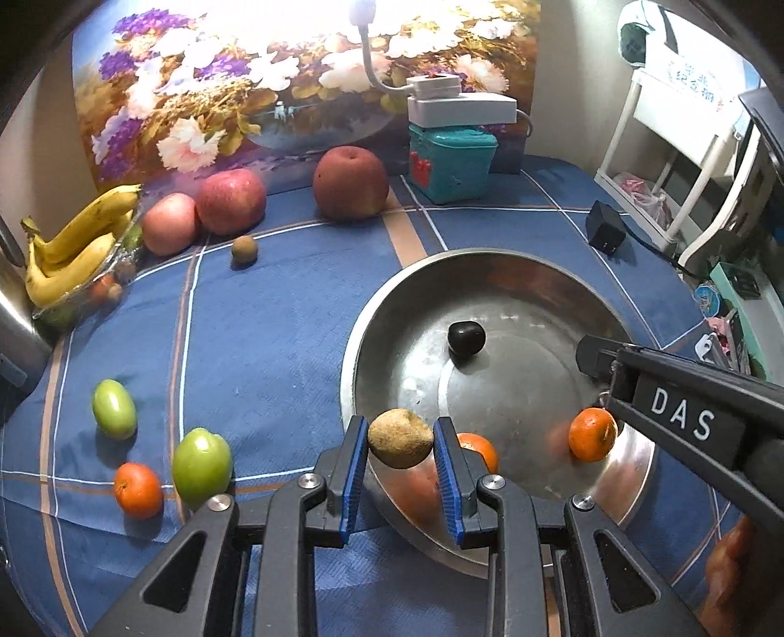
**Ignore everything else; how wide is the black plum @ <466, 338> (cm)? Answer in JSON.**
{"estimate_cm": 2.6}

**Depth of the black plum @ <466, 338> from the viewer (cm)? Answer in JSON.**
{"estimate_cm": 19.6}

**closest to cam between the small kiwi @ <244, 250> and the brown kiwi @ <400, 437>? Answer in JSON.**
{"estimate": "brown kiwi"}

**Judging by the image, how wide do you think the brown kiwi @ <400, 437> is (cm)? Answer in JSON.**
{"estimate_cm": 2.5}

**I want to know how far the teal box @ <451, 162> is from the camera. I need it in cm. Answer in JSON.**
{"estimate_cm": 25.8}

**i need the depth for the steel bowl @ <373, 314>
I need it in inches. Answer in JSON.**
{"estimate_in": 7.3}

